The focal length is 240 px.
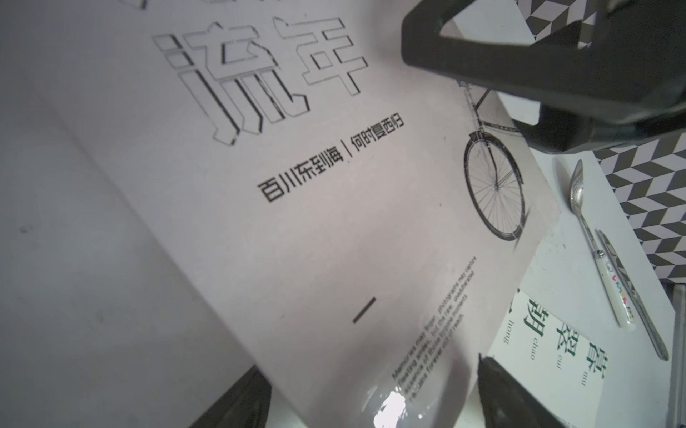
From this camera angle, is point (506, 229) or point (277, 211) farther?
point (506, 229)

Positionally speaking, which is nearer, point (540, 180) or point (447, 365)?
point (447, 365)

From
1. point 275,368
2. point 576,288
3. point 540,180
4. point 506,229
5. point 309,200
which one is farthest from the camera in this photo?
point 576,288

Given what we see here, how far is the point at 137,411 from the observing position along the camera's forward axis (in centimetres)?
8.8

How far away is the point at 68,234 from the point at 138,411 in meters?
0.065

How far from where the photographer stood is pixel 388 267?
0.091 m

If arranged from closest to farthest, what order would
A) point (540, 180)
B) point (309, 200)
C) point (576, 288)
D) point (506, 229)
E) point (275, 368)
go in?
point (275, 368) < point (309, 200) < point (506, 229) < point (540, 180) < point (576, 288)

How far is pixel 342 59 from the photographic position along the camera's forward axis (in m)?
0.105

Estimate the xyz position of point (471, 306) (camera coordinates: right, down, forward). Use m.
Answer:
(0.055, 0.037, 0.108)

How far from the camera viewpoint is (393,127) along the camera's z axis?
99 mm

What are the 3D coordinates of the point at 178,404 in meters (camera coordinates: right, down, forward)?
(-0.066, 0.068, 0.093)

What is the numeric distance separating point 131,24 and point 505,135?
0.182m

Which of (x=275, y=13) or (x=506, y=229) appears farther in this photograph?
(x=506, y=229)

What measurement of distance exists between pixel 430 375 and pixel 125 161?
0.120 metres

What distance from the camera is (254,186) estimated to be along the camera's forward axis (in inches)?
3.14

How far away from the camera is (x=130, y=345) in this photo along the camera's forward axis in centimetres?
9.0

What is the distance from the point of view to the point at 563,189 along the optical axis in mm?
283

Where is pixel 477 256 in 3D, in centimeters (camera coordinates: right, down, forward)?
(6.2, 1.7, 11.6)

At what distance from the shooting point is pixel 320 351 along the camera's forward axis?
0.251 feet

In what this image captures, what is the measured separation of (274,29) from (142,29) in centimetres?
4.1

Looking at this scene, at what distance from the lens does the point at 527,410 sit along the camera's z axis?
2.48 inches

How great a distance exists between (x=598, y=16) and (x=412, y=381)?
12.0 centimetres

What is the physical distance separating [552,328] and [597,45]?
0.232 meters
